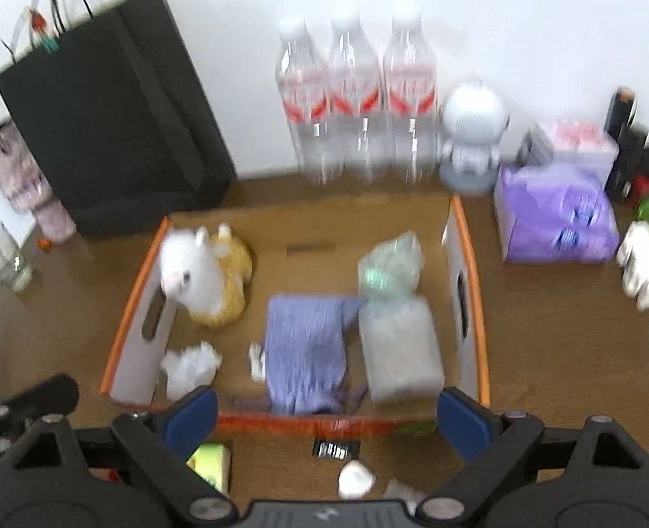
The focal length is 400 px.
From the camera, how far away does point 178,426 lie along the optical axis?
0.098m

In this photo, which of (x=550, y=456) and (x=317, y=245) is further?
(x=317, y=245)

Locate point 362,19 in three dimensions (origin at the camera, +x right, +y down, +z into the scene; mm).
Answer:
(42, -283, 393)

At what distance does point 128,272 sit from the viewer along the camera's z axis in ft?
1.634

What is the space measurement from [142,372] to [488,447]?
1.200 feet

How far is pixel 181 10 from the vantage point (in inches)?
15.49

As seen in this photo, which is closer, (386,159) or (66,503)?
(66,503)

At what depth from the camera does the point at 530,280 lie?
38.0 centimetres

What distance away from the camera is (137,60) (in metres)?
0.346

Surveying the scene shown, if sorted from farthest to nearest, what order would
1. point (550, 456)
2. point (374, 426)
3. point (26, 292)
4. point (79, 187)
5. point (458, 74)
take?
point (26, 292) > point (79, 187) > point (458, 74) > point (374, 426) > point (550, 456)

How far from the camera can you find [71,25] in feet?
1.014

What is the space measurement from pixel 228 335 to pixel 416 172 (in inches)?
12.34

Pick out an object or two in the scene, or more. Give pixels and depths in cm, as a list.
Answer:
- small black tag [336,447]: 30.6 cm
- yellow-green packet [211,463]: 29.7 cm

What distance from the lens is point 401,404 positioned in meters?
0.321

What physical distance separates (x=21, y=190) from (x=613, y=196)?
863 mm

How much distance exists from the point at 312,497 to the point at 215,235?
11.62 inches

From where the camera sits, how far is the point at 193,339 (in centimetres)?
40.4

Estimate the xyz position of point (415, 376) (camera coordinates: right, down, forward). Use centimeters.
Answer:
(7.3, 8.9, 30.4)
